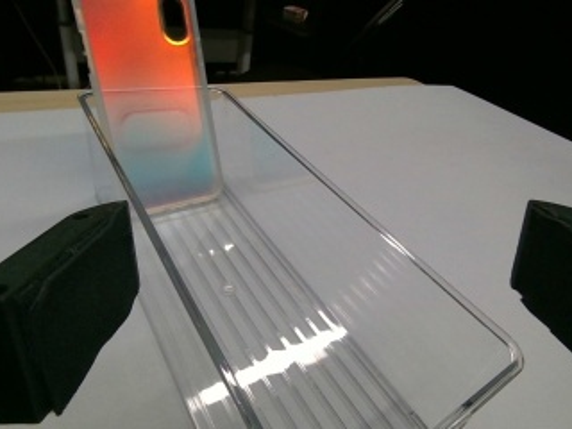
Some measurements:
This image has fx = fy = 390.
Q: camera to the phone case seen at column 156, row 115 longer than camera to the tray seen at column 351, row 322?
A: Yes.
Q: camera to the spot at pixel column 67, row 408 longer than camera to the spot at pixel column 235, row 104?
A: No.
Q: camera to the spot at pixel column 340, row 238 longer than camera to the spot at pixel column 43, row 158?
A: No.
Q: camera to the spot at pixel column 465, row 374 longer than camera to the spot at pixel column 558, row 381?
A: No.
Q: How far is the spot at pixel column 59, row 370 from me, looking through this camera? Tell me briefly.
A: Somewhere near 6.5 cm.
